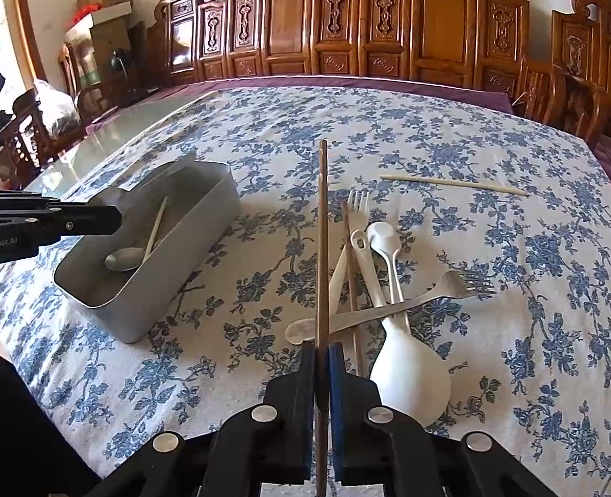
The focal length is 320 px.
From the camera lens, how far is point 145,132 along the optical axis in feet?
2.164

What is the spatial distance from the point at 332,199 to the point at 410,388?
0.230 metres

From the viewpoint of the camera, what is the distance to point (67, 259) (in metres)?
0.263

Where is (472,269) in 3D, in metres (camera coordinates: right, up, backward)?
(0.151, -0.017, -0.259)

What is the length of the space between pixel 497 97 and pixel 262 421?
1.284 m

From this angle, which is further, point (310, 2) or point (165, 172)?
point (310, 2)

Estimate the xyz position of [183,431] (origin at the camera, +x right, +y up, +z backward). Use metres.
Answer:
(-0.088, -0.126, -0.184)

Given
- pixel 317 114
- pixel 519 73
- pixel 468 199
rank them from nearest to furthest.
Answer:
pixel 468 199
pixel 317 114
pixel 519 73

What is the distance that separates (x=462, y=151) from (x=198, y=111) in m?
0.595

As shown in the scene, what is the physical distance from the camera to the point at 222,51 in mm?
1438

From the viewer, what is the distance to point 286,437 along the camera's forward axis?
0.071m

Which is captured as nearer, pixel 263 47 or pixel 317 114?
pixel 317 114

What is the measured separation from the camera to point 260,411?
0.076 meters

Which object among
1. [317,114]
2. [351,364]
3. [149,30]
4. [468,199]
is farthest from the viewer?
[149,30]

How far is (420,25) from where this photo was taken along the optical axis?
3.258 feet

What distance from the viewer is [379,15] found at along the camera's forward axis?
1042 millimetres

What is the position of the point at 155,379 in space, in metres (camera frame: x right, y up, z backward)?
(-0.122, -0.101, -0.217)

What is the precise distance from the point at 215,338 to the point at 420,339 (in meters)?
0.161

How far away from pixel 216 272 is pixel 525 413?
288mm

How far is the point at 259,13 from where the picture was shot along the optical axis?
1.248 metres

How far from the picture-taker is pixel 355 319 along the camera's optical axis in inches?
8.92

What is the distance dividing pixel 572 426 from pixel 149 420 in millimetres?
317

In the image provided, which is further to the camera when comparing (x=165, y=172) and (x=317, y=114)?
(x=317, y=114)
